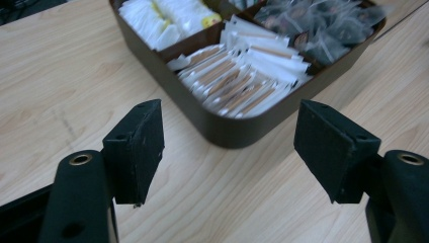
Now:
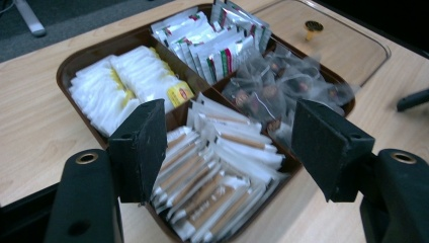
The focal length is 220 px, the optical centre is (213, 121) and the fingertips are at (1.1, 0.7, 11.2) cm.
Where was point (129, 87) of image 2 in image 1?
[167, 16]
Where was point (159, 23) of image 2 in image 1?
out of view
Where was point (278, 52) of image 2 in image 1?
out of view
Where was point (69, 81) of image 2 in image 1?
[118, 9]
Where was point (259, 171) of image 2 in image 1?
[285, 74]
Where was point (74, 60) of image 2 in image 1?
out of view
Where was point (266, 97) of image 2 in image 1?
[295, 17]
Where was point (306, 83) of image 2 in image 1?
[336, 8]
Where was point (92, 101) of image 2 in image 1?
[138, 24]
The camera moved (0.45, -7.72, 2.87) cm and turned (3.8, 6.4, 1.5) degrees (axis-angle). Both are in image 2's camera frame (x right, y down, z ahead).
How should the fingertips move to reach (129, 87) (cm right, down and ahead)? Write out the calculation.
Match in image 1: (167, 16)
Lens distortion: small
Corrected for the turn = (167, 16) rotated by (-3.8, -6.4, -1.5) degrees = (140, 32)
Disparity in y = 32 − 87 = -55 px
Pixels from centre = 32 − 121 = -89 px
Depth = (focal length × move down − pixels from centre × move ahead) / disparity = (220 × (-7.72) − (-89) × 2.87) / (-55) = (-1698.4 − (-255.43)) / (-55) = -1442.97 / (-55) = 26.2 cm
Right of the camera = (x − centre x) × depth / focal length = (129 − 213) × 26.2 / 220 = -10.0 cm
Down from the camera = (y − centre y) × depth / focal length = (87 − 121) × 26.2 / 220 = -4.0 cm
From the fingertips = (right, down, depth) − fingertips = (-10.0, -4.0, 26.2) − (1.1, 0.7, 11.2) = (-11.1, -4.7, 15.0) cm
If I closed now, would that point be between the fingertips? no
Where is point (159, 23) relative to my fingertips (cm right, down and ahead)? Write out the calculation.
Match in image 1: out of view, so can't triangulate
Estimated depth ≈ 29.6 cm
Right of the camera = (x − centre x) × depth / focal length = (159 − 213) × 29.6 / 220 = -7.3 cm
Down from the camera = (y − centre y) × depth / focal length = (23 − 121) × 29.6 / 220 = -13.2 cm
From the fingertips = (right, down, depth) − fingertips = (-7.3, -13.2, 29.6) − (1.1, 0.7, 11.2) = (-8.4, -13.9, 18.4) cm
If I closed now, would that point be between the fingertips? no
